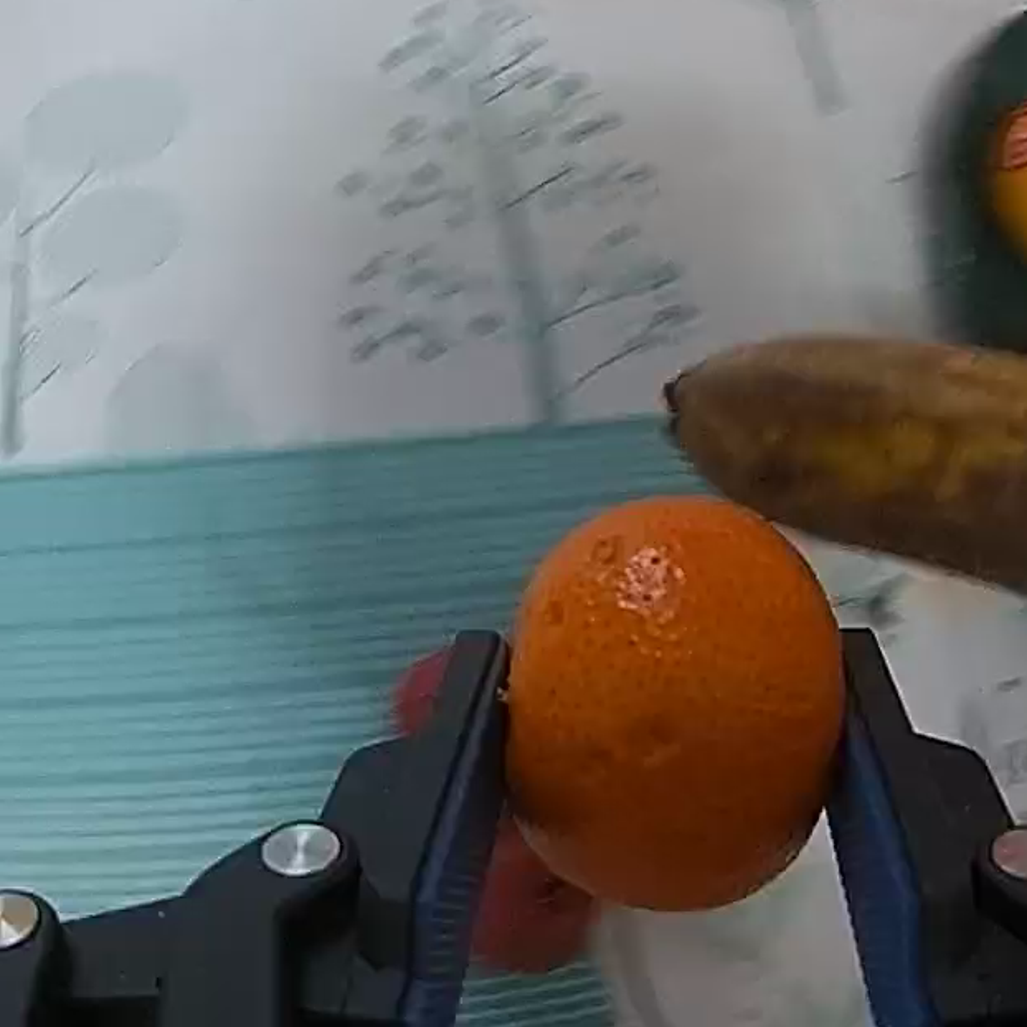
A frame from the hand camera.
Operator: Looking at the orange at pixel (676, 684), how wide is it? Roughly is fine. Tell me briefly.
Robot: Roughly 0.03 m.
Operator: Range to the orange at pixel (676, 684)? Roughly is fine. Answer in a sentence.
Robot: It's 0.10 m away.
